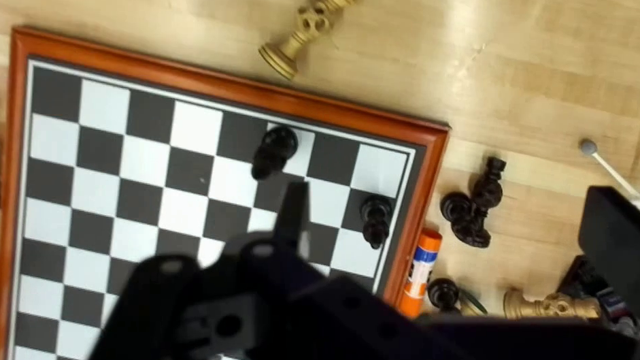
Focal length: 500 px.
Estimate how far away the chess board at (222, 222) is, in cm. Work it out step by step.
Real size ≈ 37.2 cm
Endpoints: (3, 209), (416, 235)
Apparent size = √((416 - 3)² + (235 - 209)²) = 414 px
Distance = focal length · real size / apparent size = 500 · 37.2 / 414 = 44.9 cm
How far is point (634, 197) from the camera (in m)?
0.424
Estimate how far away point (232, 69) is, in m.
0.424
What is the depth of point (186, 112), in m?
0.416
